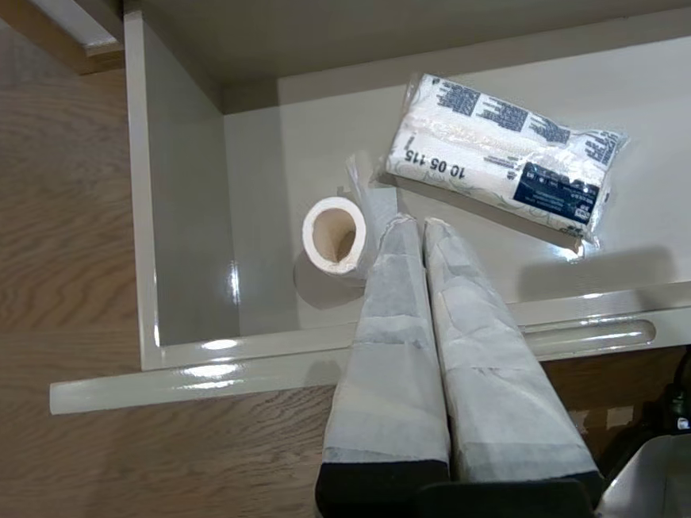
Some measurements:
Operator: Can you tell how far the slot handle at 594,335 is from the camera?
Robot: 11.1 inches.
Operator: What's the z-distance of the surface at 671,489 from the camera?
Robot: 21.7 inches.
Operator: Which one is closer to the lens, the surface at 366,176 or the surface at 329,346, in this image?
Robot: The surface at 329,346.
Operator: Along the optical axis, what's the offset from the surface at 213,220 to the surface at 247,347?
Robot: -5.2 inches.
